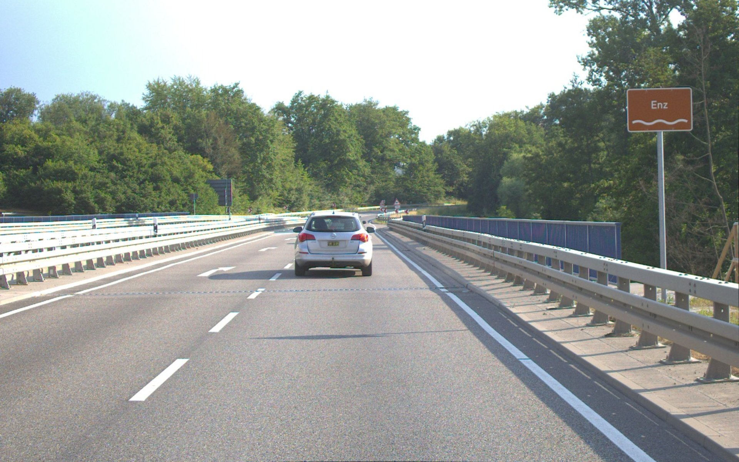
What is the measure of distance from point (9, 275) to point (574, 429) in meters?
19.2

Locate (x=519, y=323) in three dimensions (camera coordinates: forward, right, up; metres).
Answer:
(17.45, 2.01, -1.28)

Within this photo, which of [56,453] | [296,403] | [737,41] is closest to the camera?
[56,453]

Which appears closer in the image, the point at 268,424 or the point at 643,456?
the point at 643,456

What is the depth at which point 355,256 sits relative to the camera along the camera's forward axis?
28.7 metres

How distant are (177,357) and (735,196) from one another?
4942 centimetres

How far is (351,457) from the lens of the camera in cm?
807

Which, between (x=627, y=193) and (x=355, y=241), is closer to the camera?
(x=355, y=241)

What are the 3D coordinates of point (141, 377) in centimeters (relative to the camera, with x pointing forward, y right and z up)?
(1176, -201, -134)

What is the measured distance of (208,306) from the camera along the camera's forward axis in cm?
1984

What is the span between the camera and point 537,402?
34.0ft

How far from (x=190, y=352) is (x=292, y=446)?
18.6 ft

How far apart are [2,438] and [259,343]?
647 centimetres

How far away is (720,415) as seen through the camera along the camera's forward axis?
9253 millimetres

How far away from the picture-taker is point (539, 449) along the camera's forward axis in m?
8.39

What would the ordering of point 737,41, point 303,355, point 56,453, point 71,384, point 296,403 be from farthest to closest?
1. point 737,41
2. point 303,355
3. point 71,384
4. point 296,403
5. point 56,453

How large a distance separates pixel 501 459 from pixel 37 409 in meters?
3.71

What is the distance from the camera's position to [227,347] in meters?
14.3

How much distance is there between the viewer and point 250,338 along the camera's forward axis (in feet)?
50.1

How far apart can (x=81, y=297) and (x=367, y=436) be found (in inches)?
556

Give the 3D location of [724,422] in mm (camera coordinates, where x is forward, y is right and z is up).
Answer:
(9039, 2447, -1333)

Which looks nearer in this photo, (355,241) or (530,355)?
(530,355)

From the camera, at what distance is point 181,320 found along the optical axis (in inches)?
690
